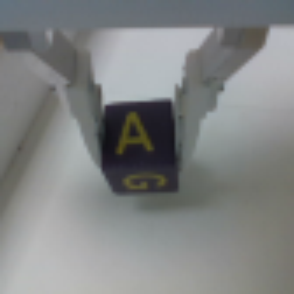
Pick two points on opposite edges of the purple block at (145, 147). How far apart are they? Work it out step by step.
Real size ≈ 3.4 cm
Edges: (103, 147), (173, 147)
Size in the image = 173 − 103 = 70 px
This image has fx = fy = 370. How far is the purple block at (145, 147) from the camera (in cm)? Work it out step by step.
Depth = focal length × real size ÷ size in the image = 370 × 3.4 ÷ 70 = 18.0 cm
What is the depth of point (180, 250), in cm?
19.9
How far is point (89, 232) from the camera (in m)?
0.22
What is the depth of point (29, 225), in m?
0.23
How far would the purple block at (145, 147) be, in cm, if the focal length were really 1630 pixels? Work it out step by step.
Depth = focal length × real size ÷ size in the image = 1630 × 3.4 ÷ 70 = 79.2 cm
